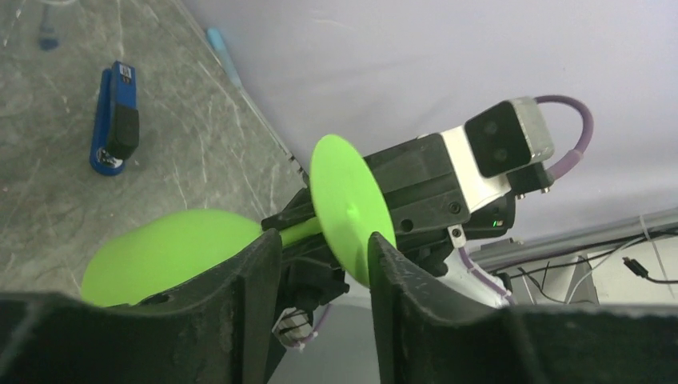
**Question:** Work out how far the blue stapler at pixel (116, 119) is from the camera's viewpoint.
**Answer:** 39.5cm

**Question:** Which is closer to the camera if you compare the spot at pixel (37, 207) and the spot at pixel (240, 265)?
**Answer:** the spot at pixel (240, 265)

**Question:** For this image, determine the depth of the spot at pixel (384, 219).
**Answer:** 18.6cm

